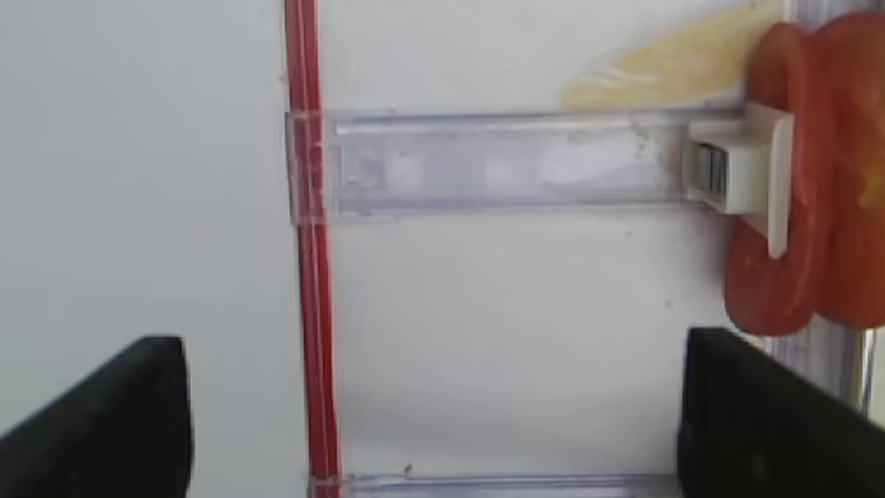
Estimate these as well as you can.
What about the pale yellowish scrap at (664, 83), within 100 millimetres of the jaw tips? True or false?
False.
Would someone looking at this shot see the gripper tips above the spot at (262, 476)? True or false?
True.
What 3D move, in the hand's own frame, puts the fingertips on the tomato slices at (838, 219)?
Right 120 millimetres, down 29 millimetres, forward 129 millimetres.
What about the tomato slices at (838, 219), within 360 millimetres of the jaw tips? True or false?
True.
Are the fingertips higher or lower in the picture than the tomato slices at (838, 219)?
Lower.
